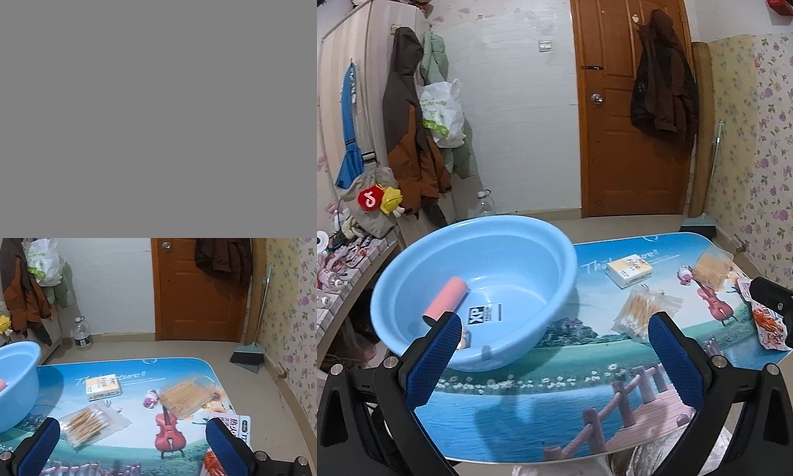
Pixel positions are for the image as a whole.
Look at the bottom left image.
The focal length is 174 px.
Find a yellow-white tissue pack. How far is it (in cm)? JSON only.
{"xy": [103, 387], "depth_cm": 31.9}
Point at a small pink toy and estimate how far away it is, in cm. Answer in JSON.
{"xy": [151, 398], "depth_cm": 29.5}
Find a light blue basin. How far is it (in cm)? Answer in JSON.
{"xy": [24, 348], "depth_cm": 35.7}
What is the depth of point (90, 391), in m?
0.31
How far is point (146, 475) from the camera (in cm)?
19.4
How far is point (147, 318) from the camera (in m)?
1.60
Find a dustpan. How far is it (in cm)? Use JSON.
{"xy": [247, 357], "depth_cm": 120.0}
